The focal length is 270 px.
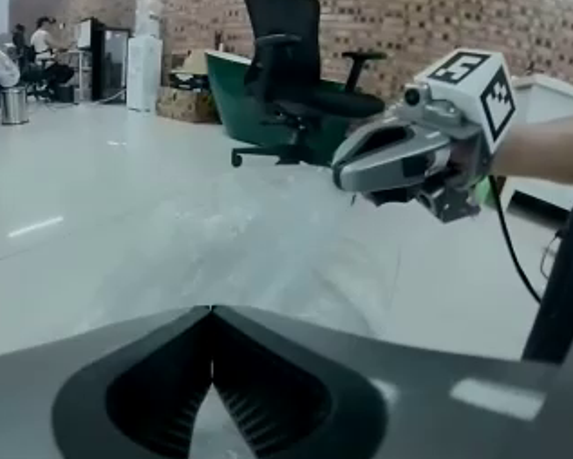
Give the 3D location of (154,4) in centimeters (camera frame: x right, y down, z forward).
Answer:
(-128.1, -237.0, 203.3)

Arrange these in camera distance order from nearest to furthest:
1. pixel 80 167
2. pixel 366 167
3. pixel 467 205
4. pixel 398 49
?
pixel 366 167
pixel 467 205
pixel 80 167
pixel 398 49

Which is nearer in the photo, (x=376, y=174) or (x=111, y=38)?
(x=376, y=174)

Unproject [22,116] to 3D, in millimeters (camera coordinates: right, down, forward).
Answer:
(-2164, -885, 1460)

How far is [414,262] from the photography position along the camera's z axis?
0.88m

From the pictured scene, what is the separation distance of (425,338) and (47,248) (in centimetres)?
94.6

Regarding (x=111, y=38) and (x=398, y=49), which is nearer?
(x=398, y=49)

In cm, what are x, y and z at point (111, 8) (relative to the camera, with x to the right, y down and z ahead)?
(-238.1, -318.0, 256.5)

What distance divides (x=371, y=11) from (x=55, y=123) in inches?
108.08

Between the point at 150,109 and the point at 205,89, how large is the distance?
86.2 centimetres

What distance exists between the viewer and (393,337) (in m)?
0.60

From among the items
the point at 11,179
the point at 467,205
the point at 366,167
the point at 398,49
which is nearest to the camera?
the point at 366,167

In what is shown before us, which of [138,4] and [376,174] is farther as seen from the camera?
[138,4]

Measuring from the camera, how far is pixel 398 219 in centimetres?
113.4

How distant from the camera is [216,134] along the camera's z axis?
79.11 inches

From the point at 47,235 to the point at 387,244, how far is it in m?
1.07

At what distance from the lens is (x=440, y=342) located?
0.60 metres

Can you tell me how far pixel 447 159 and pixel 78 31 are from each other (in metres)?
4.49

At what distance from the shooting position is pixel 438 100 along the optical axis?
24.0 cm

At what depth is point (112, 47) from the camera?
249.2 cm

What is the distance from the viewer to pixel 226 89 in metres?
1.76

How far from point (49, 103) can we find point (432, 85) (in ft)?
13.46

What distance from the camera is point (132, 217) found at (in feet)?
2.56
